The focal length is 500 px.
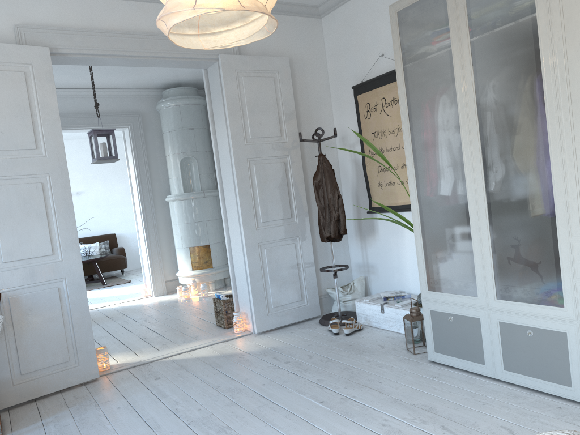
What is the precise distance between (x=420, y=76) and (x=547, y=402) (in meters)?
4.15

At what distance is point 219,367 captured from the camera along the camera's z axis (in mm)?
3532

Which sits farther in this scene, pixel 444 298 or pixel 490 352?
pixel 444 298

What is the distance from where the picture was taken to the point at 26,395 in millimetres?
3271

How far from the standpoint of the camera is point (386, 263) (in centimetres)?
443

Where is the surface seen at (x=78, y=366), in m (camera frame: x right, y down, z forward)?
(-1.47, 0.97, 3.49)

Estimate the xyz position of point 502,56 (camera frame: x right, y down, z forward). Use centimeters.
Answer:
(220, -177, 521)

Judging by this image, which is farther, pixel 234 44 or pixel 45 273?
pixel 45 273

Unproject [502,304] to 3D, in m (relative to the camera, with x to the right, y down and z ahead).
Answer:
(1.10, 0.40, 2.61)

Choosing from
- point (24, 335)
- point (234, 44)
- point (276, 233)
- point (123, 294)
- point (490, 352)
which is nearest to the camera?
point (234, 44)

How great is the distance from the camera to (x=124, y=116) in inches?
263

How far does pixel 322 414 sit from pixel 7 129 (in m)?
2.64

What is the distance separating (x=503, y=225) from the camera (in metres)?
5.05

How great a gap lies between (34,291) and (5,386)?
23.9 inches

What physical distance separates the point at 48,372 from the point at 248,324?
5.30 ft

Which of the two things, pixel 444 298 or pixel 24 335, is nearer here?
pixel 444 298

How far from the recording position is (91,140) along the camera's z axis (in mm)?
5051

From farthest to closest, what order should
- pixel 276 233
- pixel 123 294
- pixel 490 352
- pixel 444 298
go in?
1. pixel 123 294
2. pixel 276 233
3. pixel 444 298
4. pixel 490 352

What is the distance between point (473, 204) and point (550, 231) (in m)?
2.49

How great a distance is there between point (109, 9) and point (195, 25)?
8.74 feet

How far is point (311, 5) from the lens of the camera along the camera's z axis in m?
4.54

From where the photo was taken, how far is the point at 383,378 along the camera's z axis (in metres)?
2.94

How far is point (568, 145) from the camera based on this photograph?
7.25 feet
